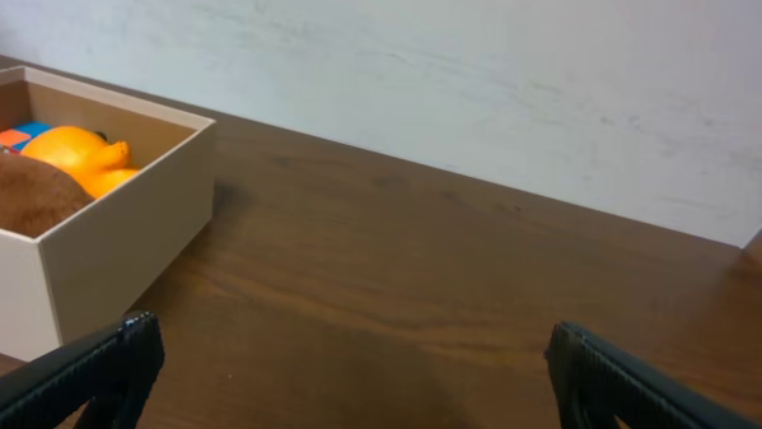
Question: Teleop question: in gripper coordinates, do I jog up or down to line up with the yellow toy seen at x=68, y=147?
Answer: Down.

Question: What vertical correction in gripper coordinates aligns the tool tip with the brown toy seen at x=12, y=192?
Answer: Down: 2.2 cm.

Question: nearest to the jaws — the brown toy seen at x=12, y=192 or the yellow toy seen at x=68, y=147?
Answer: The brown toy.

